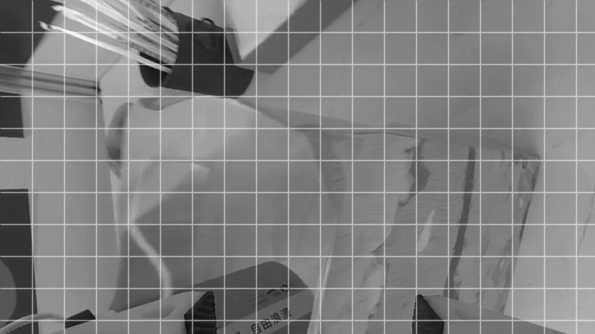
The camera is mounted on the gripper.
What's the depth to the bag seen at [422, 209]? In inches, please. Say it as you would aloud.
seven inches

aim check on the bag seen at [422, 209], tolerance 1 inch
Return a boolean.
false

